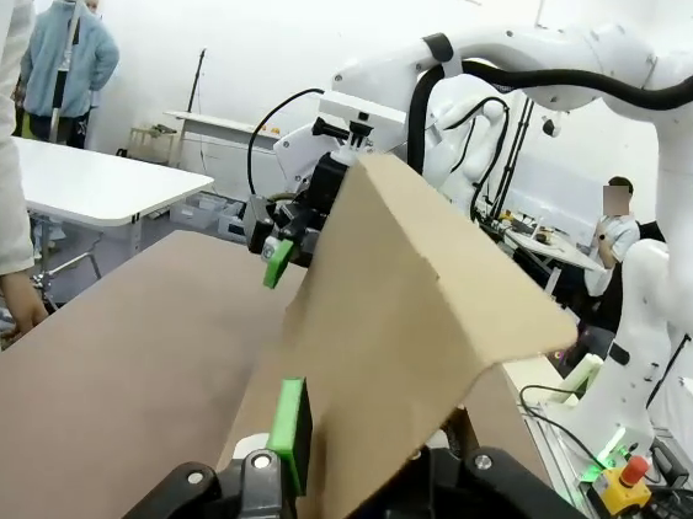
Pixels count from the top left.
Point [196, 217] — depth, in meters? 3.4 metres
Determine whether point [116, 69] is located at a distance greater than 1.5 metres from the camera. yes
Find the depth of point [214, 226]. In meters, please. 3.4 metres
